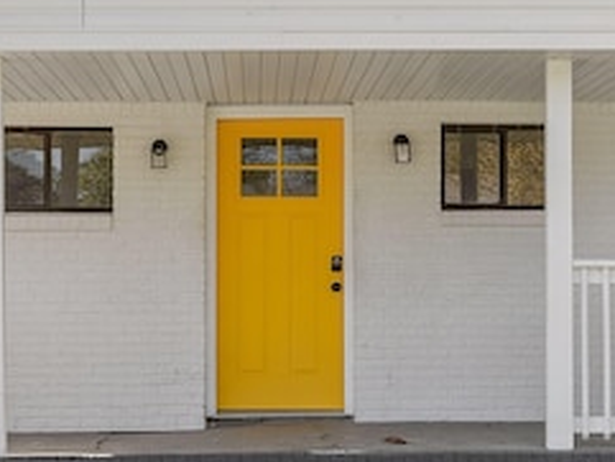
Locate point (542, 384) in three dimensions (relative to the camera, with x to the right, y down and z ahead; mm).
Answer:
(1567, 1027, 7939)

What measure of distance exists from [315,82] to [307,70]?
1.35 feet

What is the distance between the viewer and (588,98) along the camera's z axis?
7.79 m

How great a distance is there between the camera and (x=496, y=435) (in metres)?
7.14

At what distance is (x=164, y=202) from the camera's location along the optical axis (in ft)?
25.7

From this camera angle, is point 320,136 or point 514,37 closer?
point 514,37

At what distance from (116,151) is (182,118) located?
0.49 meters

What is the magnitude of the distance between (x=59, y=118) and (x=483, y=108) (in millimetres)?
2812

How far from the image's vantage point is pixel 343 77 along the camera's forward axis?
23.4ft

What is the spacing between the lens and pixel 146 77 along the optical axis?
23.1ft

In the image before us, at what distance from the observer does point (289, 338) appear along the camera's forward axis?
794 cm

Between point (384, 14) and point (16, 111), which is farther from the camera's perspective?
point (16, 111)

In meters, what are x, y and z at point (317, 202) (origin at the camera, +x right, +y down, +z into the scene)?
(0.07, -0.19, 7.99)

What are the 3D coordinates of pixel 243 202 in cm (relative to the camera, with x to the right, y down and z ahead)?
(-43, -19, 798)

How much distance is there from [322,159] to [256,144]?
0.46 metres

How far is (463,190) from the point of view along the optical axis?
315 inches

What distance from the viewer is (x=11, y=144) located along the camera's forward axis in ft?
25.7

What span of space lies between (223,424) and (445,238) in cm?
193

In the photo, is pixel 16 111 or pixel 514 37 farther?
pixel 16 111

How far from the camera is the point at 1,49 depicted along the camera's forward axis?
5.94 meters

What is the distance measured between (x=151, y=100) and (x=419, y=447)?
9.70 feet
